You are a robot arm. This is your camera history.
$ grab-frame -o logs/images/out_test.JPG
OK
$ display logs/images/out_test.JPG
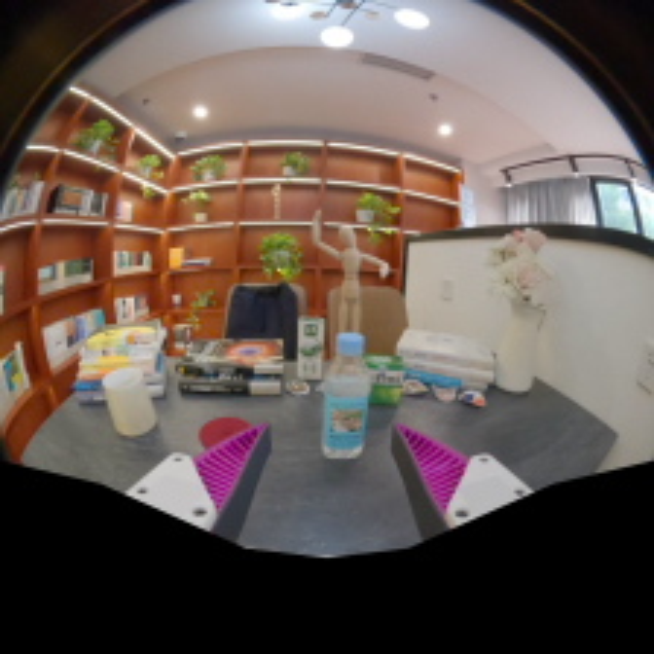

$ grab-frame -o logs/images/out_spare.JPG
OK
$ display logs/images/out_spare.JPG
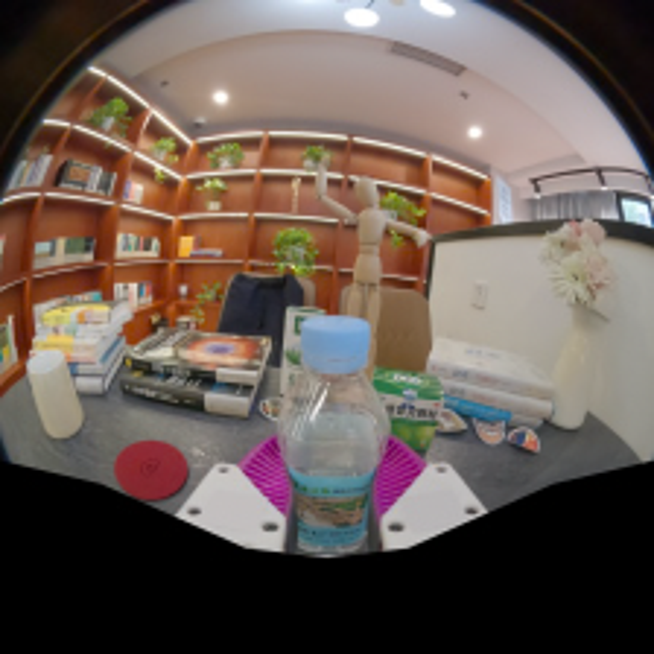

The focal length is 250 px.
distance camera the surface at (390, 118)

1.68 meters.

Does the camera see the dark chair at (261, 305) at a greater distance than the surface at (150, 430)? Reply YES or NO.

YES.

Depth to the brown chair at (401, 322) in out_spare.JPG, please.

1.04 meters.

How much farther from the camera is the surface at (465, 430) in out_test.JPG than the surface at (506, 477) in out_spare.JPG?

0.16 meters.

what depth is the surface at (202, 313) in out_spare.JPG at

2.20 meters.

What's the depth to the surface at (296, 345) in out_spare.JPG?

0.35 meters.

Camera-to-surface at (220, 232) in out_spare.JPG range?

2.18 meters.

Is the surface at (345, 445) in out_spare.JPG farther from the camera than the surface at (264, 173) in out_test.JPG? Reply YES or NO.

NO.

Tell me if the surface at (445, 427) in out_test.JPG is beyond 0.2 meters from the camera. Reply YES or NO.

YES.

